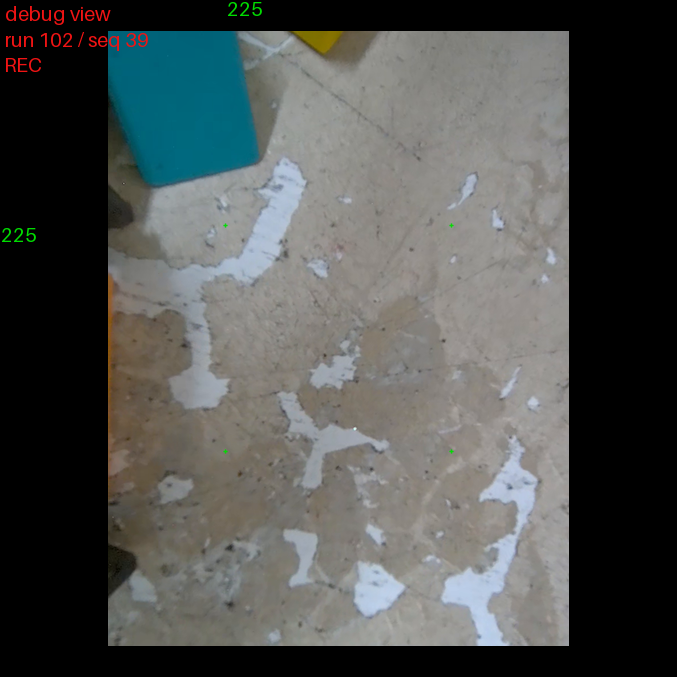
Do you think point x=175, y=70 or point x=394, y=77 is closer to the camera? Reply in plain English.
Point x=175, y=70.
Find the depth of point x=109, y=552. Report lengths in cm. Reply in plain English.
The camera is 8.1 centimeters from point x=109, y=552.
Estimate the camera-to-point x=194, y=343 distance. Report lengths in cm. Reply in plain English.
It's roughly 10.2 centimeters from the lens.
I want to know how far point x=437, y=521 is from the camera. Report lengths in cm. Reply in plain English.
It's roughly 10.8 centimeters from the lens.
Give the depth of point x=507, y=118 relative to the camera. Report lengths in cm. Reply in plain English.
12.9 centimeters from the camera.
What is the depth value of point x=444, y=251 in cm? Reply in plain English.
Point x=444, y=251 sits about 11.9 centimeters away.
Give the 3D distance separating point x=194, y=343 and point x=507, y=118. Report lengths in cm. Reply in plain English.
Looks like 11.1 centimeters.
